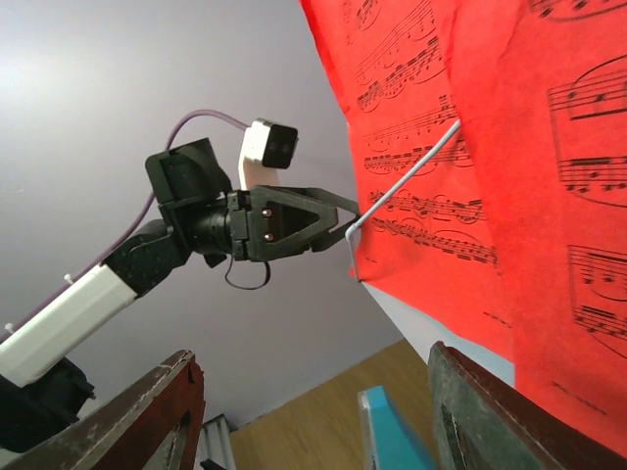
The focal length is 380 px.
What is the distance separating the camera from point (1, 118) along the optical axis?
0.611m

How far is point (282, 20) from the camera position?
73.0cm

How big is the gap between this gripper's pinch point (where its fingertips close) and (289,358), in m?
0.827

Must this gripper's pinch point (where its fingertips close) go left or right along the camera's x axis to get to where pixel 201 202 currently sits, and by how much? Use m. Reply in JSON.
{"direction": "left", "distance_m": 0.115}

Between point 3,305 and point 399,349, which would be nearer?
point 3,305

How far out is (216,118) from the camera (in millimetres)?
731

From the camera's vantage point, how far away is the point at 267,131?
13.62 inches

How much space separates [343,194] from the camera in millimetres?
846

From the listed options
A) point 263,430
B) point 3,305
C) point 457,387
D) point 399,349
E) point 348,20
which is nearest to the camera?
point 457,387

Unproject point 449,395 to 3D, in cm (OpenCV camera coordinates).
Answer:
(2.9, 3.4, 8.2)

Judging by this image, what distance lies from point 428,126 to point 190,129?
619 mm

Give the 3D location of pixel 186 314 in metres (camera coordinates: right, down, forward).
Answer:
(-0.261, 0.159, 0.778)

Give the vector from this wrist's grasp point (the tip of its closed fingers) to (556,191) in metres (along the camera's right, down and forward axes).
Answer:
(0.069, -0.046, 0.014)

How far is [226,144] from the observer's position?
74.3 centimetres

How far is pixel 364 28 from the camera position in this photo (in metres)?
0.231

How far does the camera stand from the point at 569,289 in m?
0.116

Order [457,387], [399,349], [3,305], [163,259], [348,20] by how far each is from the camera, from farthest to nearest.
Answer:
1. [399,349]
2. [3,305]
3. [163,259]
4. [348,20]
5. [457,387]

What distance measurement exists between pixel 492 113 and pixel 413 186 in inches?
3.84

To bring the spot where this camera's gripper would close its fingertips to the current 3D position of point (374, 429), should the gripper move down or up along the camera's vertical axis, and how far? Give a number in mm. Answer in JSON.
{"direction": "down", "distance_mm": 223}

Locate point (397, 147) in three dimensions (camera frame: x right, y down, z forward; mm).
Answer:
(49, -53, 230)

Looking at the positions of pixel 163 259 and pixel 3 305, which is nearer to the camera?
pixel 163 259

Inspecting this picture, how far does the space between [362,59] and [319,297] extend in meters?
0.686

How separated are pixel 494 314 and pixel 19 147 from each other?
0.750m

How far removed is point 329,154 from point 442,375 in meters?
0.762

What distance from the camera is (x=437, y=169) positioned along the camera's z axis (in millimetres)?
192

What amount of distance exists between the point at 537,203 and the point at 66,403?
56.0 cm

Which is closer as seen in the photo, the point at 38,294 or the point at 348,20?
the point at 348,20
